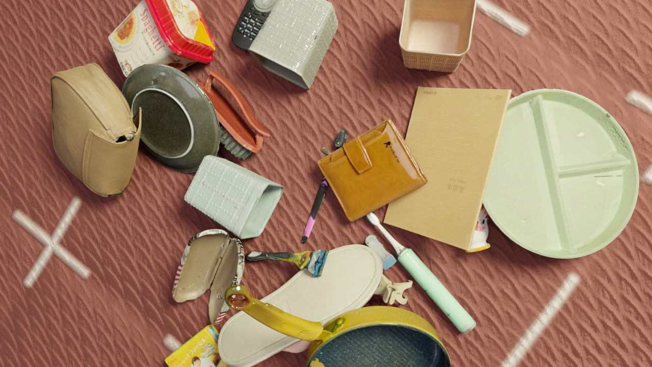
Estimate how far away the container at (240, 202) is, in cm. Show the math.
Edge pixels: (193, 176), (271, 216)
Actual size across the view ≈ 13.2 cm
Size in the image = √((271 - 193)² + (216 - 176)²) = 88 px
Focal length ≈ 470 px
Distance = focal length · actual size / size in the image = 470 · 13.2 / 88 = 70.5 cm
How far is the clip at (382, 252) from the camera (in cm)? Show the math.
Edge pixels: (368, 235), (391, 266)
Actual size across the view ≈ 5.8 cm
Size in the image = √((391 - 368)² + (266 - 235)²) = 39 px
Distance = focal length · actual size / size in the image = 470 · 5.8 / 39 = 69.9 cm
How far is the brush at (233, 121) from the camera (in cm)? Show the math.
Edge pixels: (205, 79), (258, 153)
Actual size across the view ≈ 14.0 cm
Size in the image = √((258 - 205)² + (153 - 79)²) = 91 px
Distance = focal length · actual size / size in the image = 470 · 14.0 / 91 = 72.3 cm
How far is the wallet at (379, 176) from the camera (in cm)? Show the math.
Edge pixels: (333, 193), (409, 150)
Actual size across the view ≈ 12.5 cm
Size in the image = √((409 - 333)² + (193 - 150)²) = 87 px
Distance = focal length · actual size / size in the image = 470 · 12.5 / 87 = 67.5 cm
